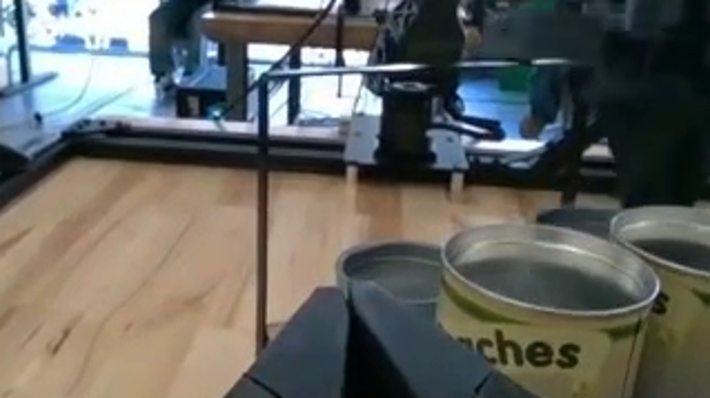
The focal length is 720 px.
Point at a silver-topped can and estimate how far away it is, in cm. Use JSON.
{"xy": [539, 323], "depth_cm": 21.7}
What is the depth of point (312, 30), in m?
1.897
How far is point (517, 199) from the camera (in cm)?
71.6
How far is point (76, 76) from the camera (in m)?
4.153
